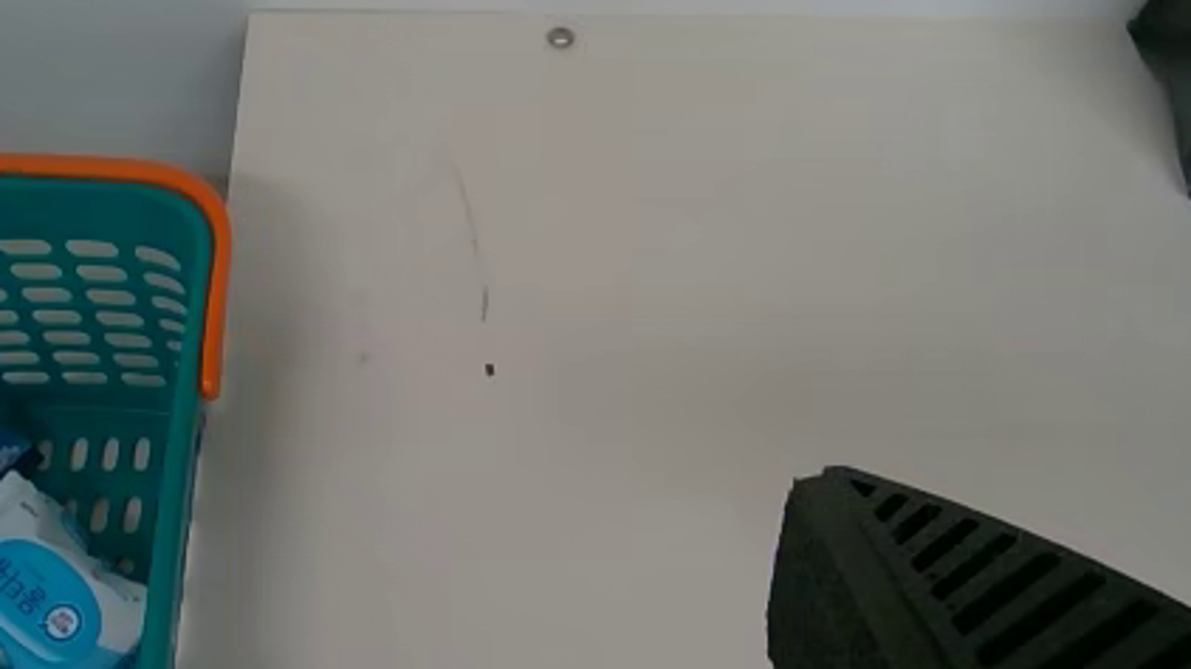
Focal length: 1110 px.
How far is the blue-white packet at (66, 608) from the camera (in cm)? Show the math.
Physical span ≈ 6.3 cm
Endpoints: (11, 667), (105, 569)
Span in the image = √((105 − 11)² + (667 − 569)²) = 136 px
Distance from the camera = focal length × physical span ÷ span in the image = 1110 × 6.3 ÷ 136 = 51.4 cm
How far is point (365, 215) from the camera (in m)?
0.539
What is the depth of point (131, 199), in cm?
49.5
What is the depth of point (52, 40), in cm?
61.6
